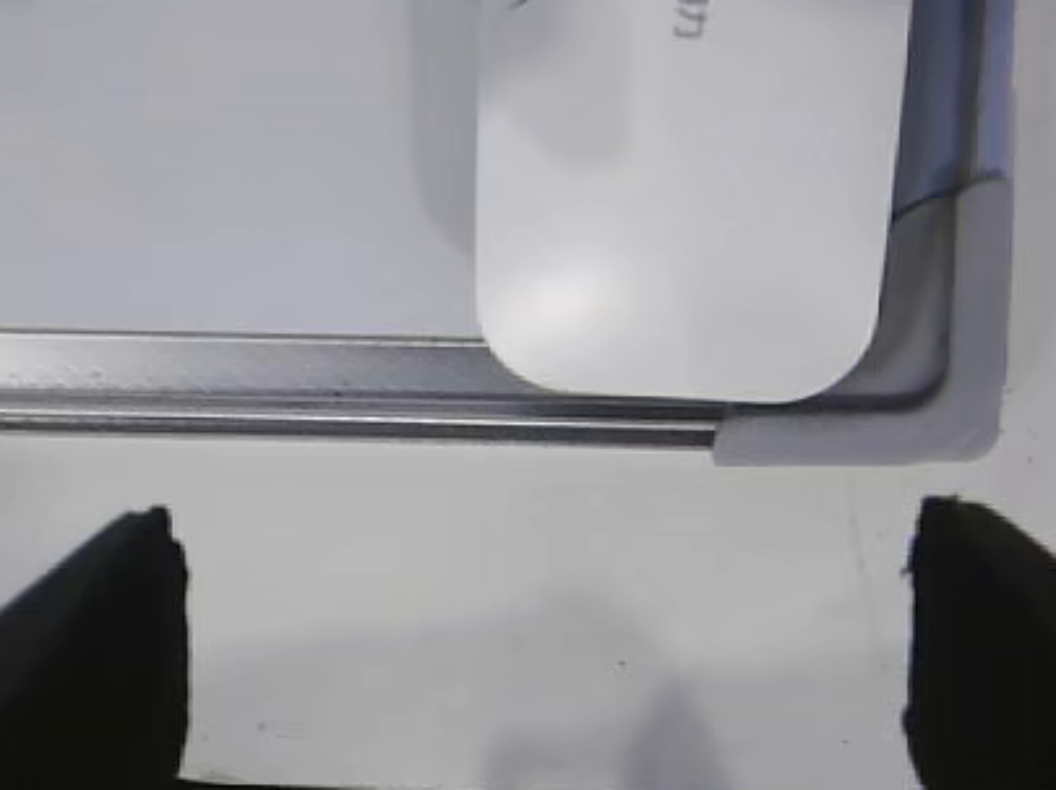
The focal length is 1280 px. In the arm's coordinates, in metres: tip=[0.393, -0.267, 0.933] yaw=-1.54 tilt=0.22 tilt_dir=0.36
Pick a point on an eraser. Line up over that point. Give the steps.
Eraser: pixel (692, 82)
Spot straight below the gripper: (568, 374)
Gap right in the picture: about 0.018 m
Gap up in the picture: about 0.044 m
Picture right, in the arm's axes = (cos(yaw), sin(yaw)) = (cos(-1.54), sin(-1.54)) = (0.031, -1.000)
Picture up, in the arm's axes = (-sin(yaw), cos(yaw)) = (1.000, 0.031)
Move = gap right * picture right + gap up * picture up = 0.018 * (0.031, -1.000) + 0.044 * (1.000, 0.031) = (0.045, -0.017) m
New position = tip + move = (0.393, -0.267) + (0.045, -0.017) = (0.438, -0.284) m
Length of the move = sqrt(0.045^2 + (-0.017)^2) = 0.048 m
Lined up before the move (within 0.02 m)? 0.048 >= 0.02, so no
